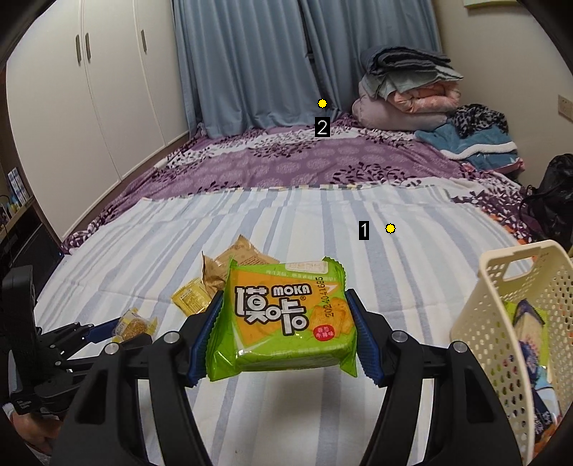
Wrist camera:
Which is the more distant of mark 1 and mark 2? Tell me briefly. Probably mark 2.
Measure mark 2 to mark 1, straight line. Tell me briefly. Roughly 116.8 cm.
